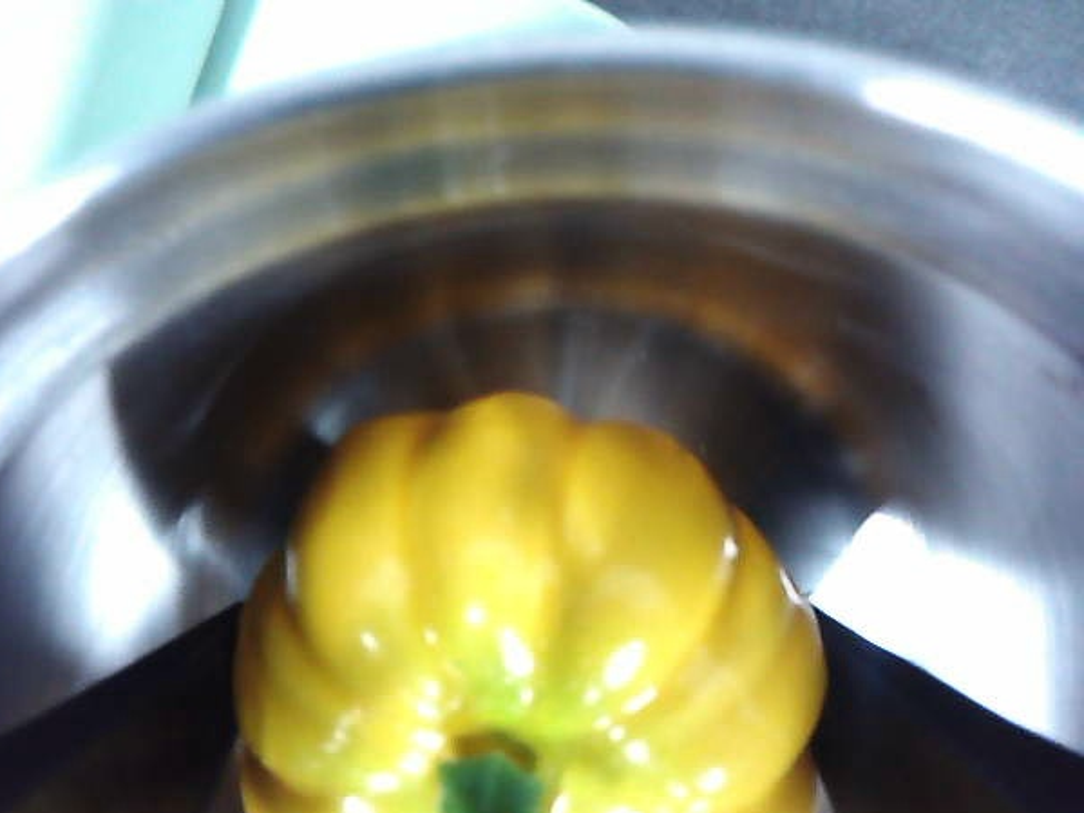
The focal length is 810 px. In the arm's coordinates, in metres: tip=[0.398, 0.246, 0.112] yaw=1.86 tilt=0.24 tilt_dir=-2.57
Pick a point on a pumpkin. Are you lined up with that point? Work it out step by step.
Pumpkin: at (529, 632)
Going straight down, the gripper lands at: (525, 628)
Gap right in the picture ≈ 0.002 m
Gap up in the picture ≈ 0.016 m
Picture right, in the arm's axes = (cos(yaw), sin(yaw)) = (cos(1.86), sin(1.86)) = (-0.285, 0.958)
Picture up, in the arm's axes = (-sin(yaw), cos(yaw)) = (-0.958, -0.285)
Move = gap right × picture right + gap up × picture up = 0.002 × (-0.285, 0.958) + 0.016 × (-0.958, -0.285) = (-0.016, -0.003) m
Goal = tip + move = (0.398, 0.246) + (-0.016, -0.003) = (0.382, 0.243) m
Length of the move = √((-0.016)² + (-0.003)²) = 0.016 m
Lined up (within 0.02 m)? 0.016 < 0.02, so yes
